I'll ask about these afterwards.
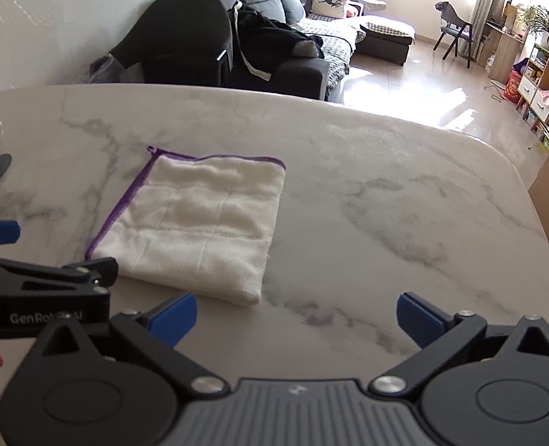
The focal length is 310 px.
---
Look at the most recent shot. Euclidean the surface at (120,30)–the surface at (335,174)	124 cm
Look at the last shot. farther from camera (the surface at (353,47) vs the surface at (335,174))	the surface at (353,47)
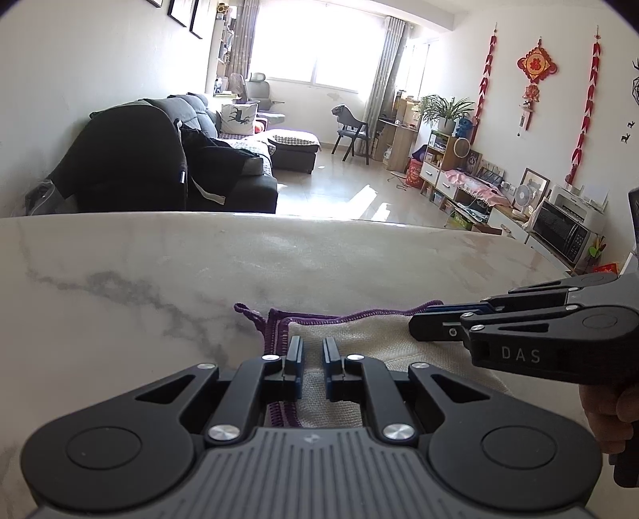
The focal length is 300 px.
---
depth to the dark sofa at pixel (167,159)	77 cm
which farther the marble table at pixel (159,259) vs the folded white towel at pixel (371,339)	the marble table
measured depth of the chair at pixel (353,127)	419 cm
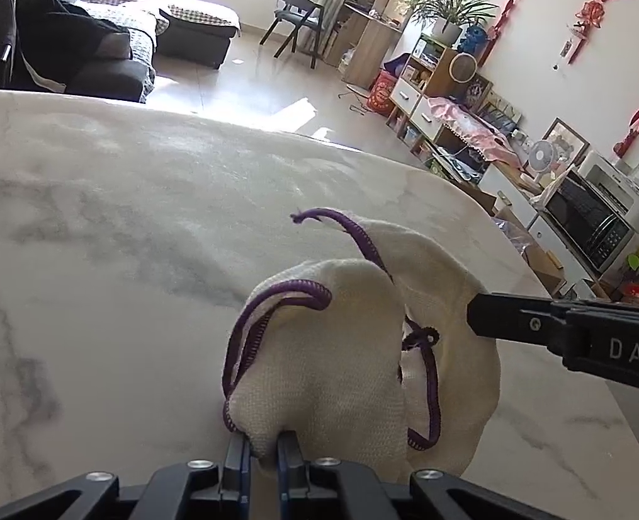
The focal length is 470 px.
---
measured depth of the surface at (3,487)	13 cm
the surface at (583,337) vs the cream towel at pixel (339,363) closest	the surface at (583,337)
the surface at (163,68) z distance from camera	281 cm
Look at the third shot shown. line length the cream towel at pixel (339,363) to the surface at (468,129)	296 cm
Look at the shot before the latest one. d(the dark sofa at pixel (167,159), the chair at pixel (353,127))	408 cm
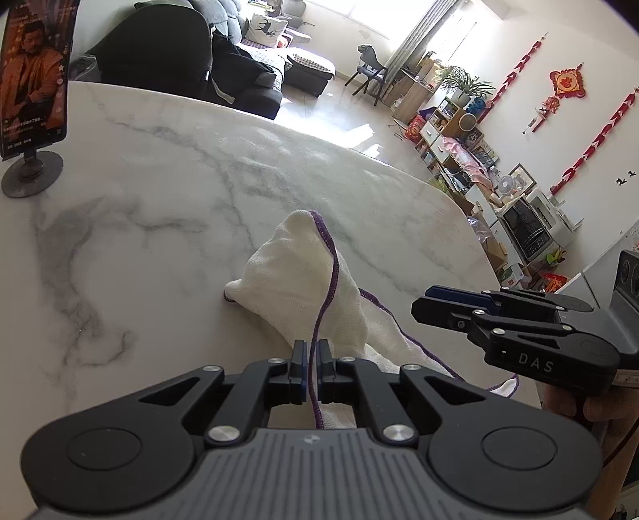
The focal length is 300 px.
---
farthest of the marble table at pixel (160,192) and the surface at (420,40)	the surface at (420,40)
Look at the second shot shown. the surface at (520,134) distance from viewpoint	205 cm
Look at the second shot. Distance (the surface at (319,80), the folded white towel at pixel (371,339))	514 cm
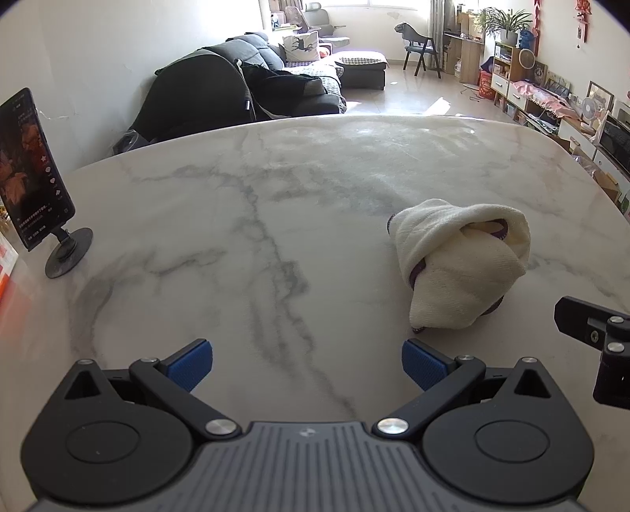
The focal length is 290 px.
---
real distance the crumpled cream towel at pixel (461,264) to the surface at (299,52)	326 cm
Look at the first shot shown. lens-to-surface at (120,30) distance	100 cm
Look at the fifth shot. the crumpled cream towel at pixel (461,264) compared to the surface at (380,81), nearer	the crumpled cream towel at pixel (461,264)
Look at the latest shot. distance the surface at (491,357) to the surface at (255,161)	32 cm
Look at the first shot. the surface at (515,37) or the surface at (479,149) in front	the surface at (479,149)
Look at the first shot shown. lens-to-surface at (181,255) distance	24 cm
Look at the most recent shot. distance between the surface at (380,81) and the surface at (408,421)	350 cm
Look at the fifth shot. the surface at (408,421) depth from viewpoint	6 cm
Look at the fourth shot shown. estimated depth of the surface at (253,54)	197 cm
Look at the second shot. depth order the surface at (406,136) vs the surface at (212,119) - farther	the surface at (406,136)
